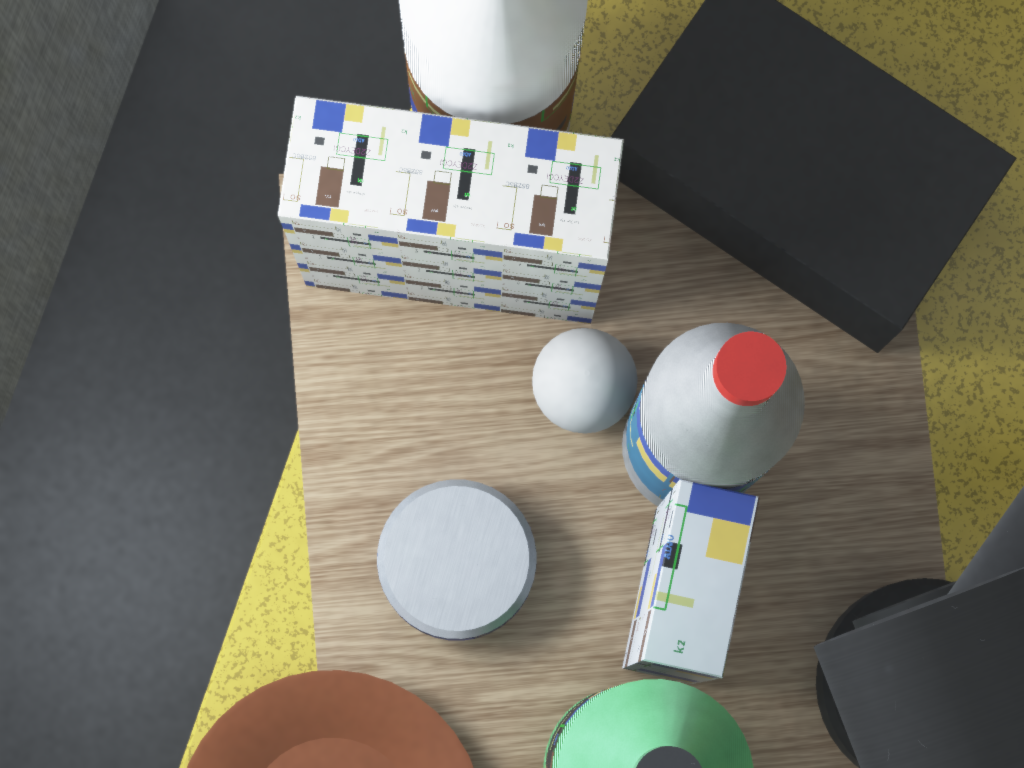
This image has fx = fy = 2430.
What's the distance from my viewpoint to the spot at pixel x=402, y=763? Approx. 1.30 m.
What's the 3D distance the box at x=691, y=583 to the ball at x=584, y=380? Approx. 0.16 m.
Depth to the can at x=456, y=559, please. Approx. 1.29 m.
Range to the box at x=691, y=583? Approx. 1.16 m.
Would the ball at x=584, y=380 be farther from the viewpoint than the spot at pixel x=69, y=457? No.
Which is nearest the camera out of the spot at pixel x=185, y=351 and the spot at pixel x=419, y=608? The spot at pixel x=419, y=608.
